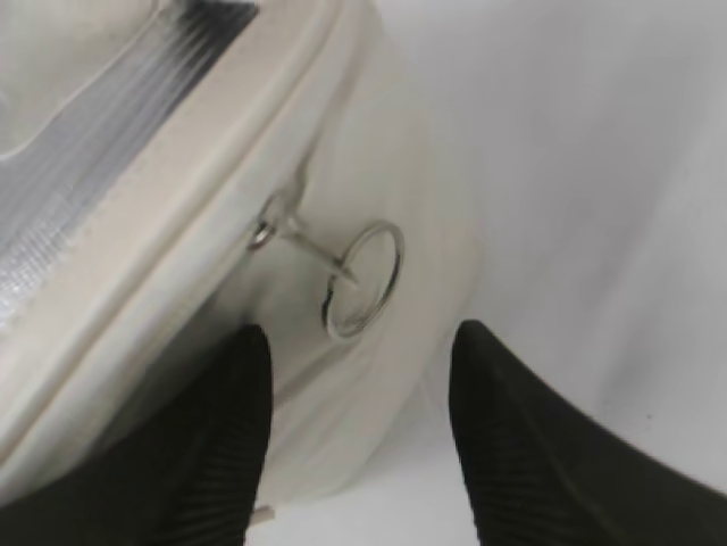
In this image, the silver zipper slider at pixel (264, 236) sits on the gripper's left.
